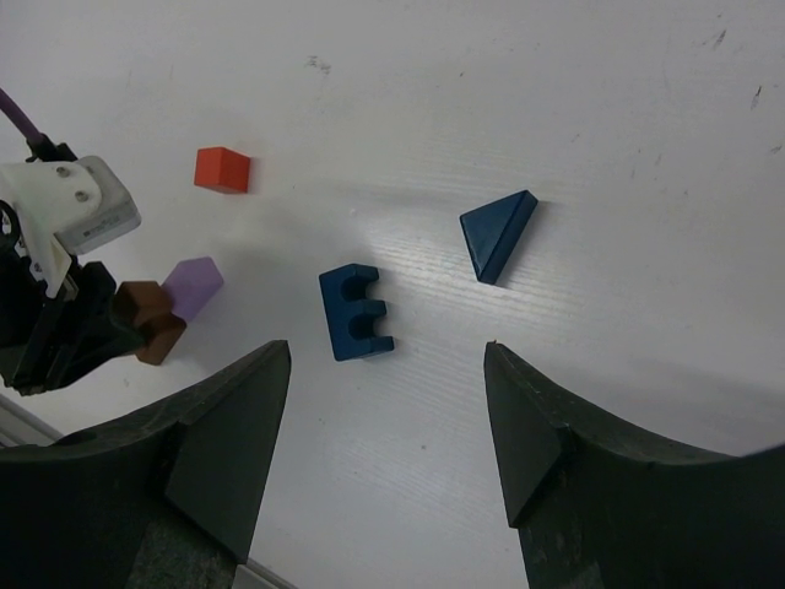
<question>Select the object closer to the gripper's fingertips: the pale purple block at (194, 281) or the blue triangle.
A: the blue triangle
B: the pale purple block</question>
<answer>A</answer>
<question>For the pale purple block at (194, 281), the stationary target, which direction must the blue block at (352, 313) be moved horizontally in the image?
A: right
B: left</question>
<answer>B</answer>
